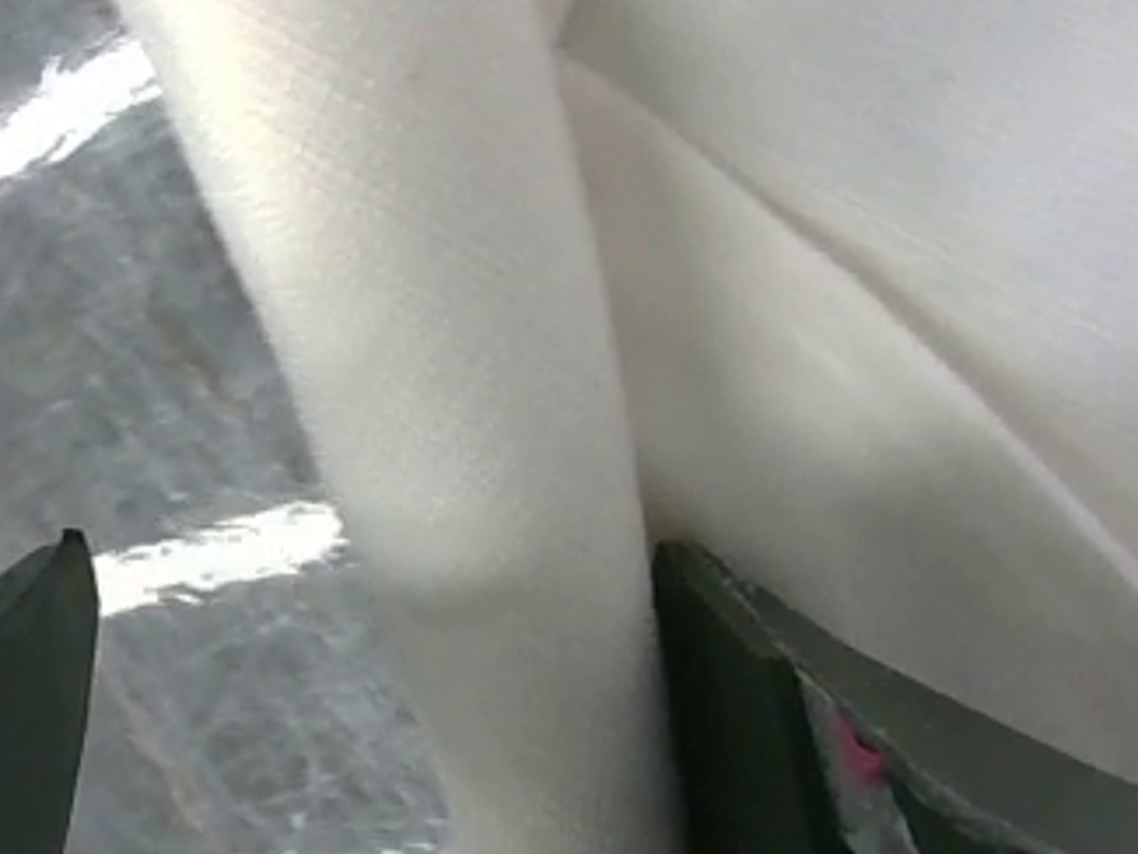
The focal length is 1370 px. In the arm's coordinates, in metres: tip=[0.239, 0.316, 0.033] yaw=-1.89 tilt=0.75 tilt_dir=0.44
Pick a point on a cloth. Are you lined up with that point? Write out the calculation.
Cloth: pixel (835, 54)
Going straight down, the gripper lands at: (473, 505)
Offset right in the picture ≈ 0.038 m
Offset up in the picture ≈ 0.056 m
Picture right, in the arm's axes = (cos(yaw), sin(yaw)) = (cos(-1.89), sin(-1.89)) = (-0.314, -0.949)
Picture up, in the arm's axes = (-sin(yaw), cos(yaw)) = (0.949, -0.314)
Move = offset right × picture right + offset up × picture up = 0.038 × (-0.314, -0.949) + 0.056 × (0.949, -0.314) = (0.041, -0.054) m
Target = tip + move = (0.239, 0.316) + (0.041, -0.054) = (0.280, 0.262) m
Distance to move = √(0.041² + (-0.054)²) = 0.068 m
Lined up (within 0.02 m)? 0.068 ≥ 0.02, so no
